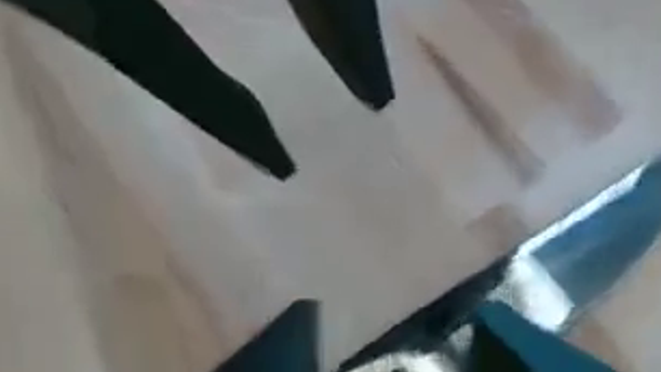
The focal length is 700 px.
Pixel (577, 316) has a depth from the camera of 0.144 metres.
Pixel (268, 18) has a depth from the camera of 0.191 metres.
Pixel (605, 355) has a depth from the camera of 0.140 metres.
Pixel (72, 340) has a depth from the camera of 0.171 metres.
